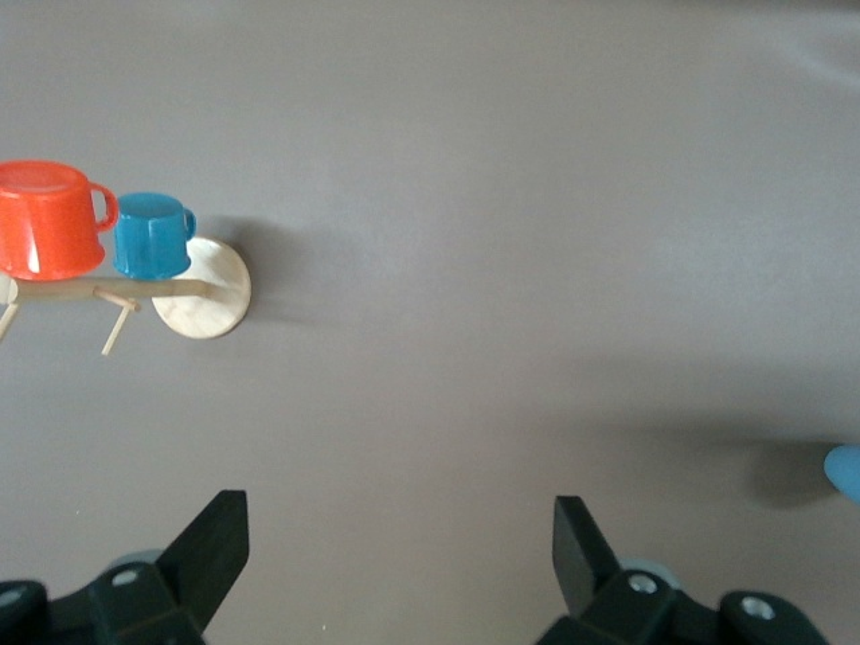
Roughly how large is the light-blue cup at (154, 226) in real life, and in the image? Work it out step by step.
Real size ≈ 9.1 cm
Edge pixels: (150, 280), (158, 193)
Size in pixels = sqrt((158 - 150)^2 + (280 - 193)^2) = 87 px
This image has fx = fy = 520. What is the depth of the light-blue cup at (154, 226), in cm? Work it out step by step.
Depth = focal length * real size / size in pixels = 520 * 9.1 / 87 = 54.4 cm
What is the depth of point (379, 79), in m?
0.640
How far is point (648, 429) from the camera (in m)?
0.647
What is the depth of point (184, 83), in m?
0.658
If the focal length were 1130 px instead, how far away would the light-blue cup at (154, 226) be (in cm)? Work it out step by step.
Depth = focal length * real size / size in pixels = 1130 * 9.1 / 87 = 118.2 cm
